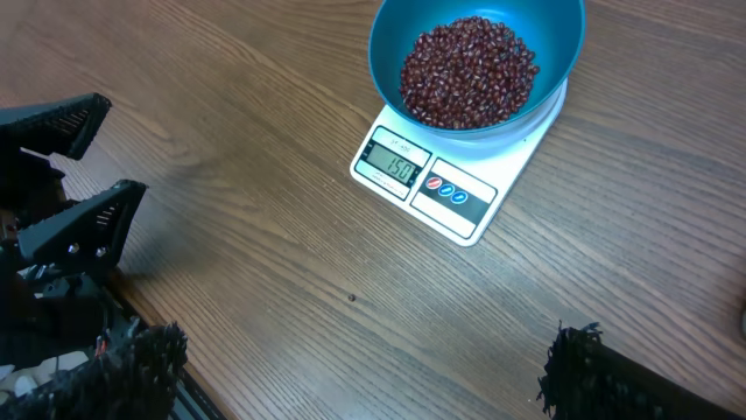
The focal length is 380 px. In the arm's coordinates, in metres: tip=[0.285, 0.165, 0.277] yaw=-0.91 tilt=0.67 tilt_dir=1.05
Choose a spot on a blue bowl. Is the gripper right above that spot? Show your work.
Blue bowl: pixel (544, 21)
Spot straight below the gripper: (455, 298)
Offset right in the image ~ 0.089 m
Offset up in the image ~ 0.236 m
Image right, in the arm's axes = (cos(yaw), sin(yaw)) = (cos(-0.91), sin(-0.91)) = (0.614, -0.790)
Image up, in the arm's axes = (-sin(yaw), cos(yaw)) = (0.790, 0.614)
Move = offset right * image right + offset up * image up = 0.089 * (0.614, -0.790) + 0.236 * (0.790, 0.614) = (0.241, 0.075) m
Target = tip + move = (0.285, 0.165) + (0.241, 0.075) = (0.526, 0.240) m
Length of the move = sqrt(0.241**2 + 0.075**2) = 0.252 m
Lined up (within 0.02 m)? 0.252 >= 0.02, so no
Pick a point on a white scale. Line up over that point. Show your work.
White scale: pixel (444, 176)
Spot straight below the gripper: (455, 298)
Offset right in the image ~ -0.005 m
Offset up in the image ~ 0.116 m
Image right, in the arm's axes = (cos(yaw), sin(yaw)) = (cos(-0.91), sin(-0.91)) = (0.614, -0.790)
Image up, in the arm's axes = (-sin(yaw), cos(yaw)) = (0.790, 0.614)
Move = offset right * image right + offset up * image up = -0.005 * (0.614, -0.790) + 0.116 * (0.790, 0.614) = (0.089, 0.075) m
Target = tip + move = (0.285, 0.165) + (0.089, 0.075) = (0.374, 0.240) m
Length of the move = sqrt(0.089**2 + 0.075**2) = 0.116 m
Lined up before moving (within 0.02 m)? 0.116 >= 0.02, so no
